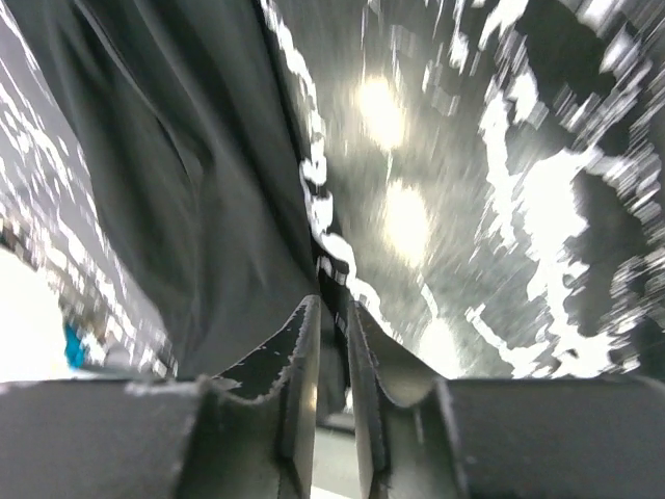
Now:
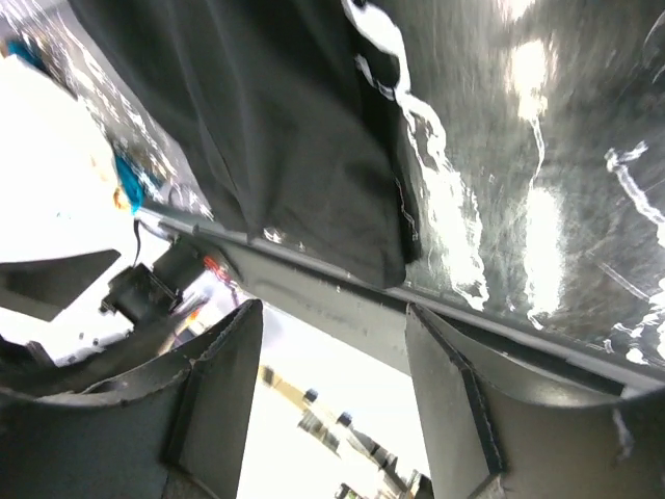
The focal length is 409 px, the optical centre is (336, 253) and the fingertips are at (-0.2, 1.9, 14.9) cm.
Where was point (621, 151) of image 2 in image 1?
[474, 308]
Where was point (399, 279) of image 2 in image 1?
[340, 406]
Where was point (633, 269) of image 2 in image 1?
[496, 374]
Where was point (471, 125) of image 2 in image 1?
[394, 297]
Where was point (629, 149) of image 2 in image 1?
[477, 307]
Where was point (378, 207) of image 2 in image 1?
[327, 356]
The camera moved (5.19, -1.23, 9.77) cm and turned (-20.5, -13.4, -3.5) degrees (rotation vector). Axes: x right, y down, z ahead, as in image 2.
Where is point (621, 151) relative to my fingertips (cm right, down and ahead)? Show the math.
Match in image 1: (474, 308)
Lens distortion: small, but the parallax is too slight for a reliable depth
Depth ≈ 13.6 cm
Right of the camera ≈ 9.6 cm
Down from the camera ≈ -3.5 cm
From the fingertips = (right, down, depth) - fingertips = (9.6, -3.5, 13.6) - (-0.2, 1.9, 14.9) = (9.8, -5.4, -1.3) cm
Between the fingers? no
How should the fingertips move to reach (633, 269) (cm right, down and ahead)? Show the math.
Match in image 1: (496, 374)
Lens distortion: small, but the parallax is too slight for a reliable depth
Depth ≈ 16.6 cm
Right of the camera ≈ 12.2 cm
Down from the camera ≈ 0.7 cm
From the fingertips = (right, down, depth) - fingertips = (12.2, 0.7, 16.6) - (-0.2, 1.9, 14.9) = (12.4, -1.2, 1.7) cm
Between the fingers? no
